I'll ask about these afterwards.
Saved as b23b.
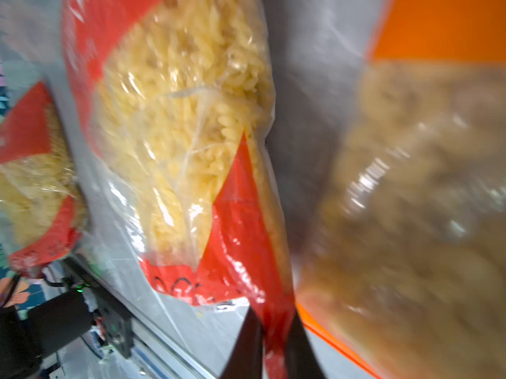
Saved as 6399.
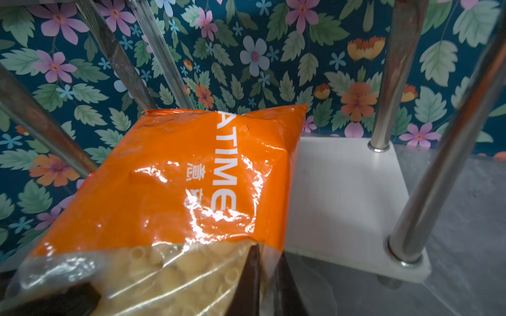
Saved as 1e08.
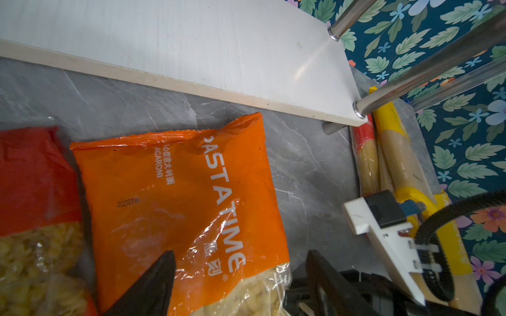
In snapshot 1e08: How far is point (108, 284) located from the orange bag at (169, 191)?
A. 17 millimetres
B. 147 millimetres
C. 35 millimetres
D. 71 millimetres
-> D. 71 millimetres
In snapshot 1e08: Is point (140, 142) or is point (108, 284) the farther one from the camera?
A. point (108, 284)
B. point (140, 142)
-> B. point (140, 142)
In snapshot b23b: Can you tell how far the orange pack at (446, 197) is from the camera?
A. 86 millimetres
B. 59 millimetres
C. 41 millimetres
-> B. 59 millimetres
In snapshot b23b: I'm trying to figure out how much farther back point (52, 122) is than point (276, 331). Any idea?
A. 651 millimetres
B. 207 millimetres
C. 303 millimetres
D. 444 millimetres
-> B. 207 millimetres
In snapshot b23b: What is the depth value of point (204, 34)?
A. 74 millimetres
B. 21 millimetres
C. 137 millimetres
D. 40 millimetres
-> A. 74 millimetres
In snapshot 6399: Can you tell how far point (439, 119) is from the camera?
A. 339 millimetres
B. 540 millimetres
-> A. 339 millimetres
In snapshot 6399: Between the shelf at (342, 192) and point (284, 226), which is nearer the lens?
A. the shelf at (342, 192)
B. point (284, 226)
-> B. point (284, 226)
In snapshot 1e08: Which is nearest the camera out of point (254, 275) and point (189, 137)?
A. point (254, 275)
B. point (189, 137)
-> A. point (254, 275)
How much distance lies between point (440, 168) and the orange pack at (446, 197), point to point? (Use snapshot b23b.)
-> 8 millimetres
